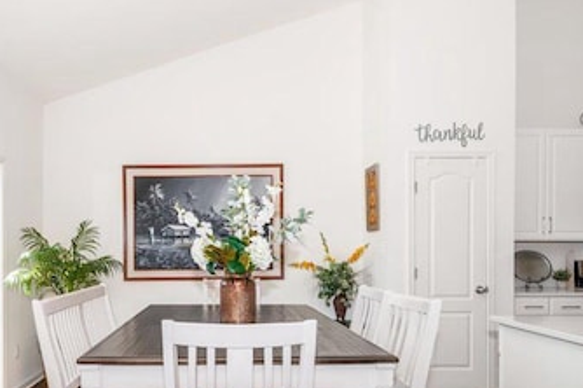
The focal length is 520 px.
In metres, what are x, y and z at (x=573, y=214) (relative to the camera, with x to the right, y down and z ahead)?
(2.35, 0.20, 4.83)

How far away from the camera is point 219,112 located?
17.3 ft

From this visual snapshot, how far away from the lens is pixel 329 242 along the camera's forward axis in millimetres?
5242

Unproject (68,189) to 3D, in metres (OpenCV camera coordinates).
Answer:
(-2.24, -0.04, 5.04)

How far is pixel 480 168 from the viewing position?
4529mm

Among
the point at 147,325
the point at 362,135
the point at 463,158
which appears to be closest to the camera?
the point at 147,325

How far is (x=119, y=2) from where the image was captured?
3.82 m

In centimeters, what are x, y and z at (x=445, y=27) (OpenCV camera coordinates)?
(120, -131, 462)

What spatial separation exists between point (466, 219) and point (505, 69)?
124 centimetres

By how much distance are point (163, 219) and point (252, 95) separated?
4.97ft

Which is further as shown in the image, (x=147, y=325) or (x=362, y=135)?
(x=362, y=135)

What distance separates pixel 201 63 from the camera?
209 inches

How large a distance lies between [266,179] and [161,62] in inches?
60.8

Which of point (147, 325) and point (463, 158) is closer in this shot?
point (147, 325)

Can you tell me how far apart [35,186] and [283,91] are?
2.59 metres

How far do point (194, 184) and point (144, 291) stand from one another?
118cm

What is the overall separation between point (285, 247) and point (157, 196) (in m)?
1.36

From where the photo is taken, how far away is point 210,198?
16.8 feet

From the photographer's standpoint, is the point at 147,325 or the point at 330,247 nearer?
the point at 147,325

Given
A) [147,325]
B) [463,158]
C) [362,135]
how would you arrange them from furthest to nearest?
[362,135], [463,158], [147,325]

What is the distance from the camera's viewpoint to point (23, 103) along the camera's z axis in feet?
15.0

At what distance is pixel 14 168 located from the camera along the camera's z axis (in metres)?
4.30

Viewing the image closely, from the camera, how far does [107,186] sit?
507 centimetres
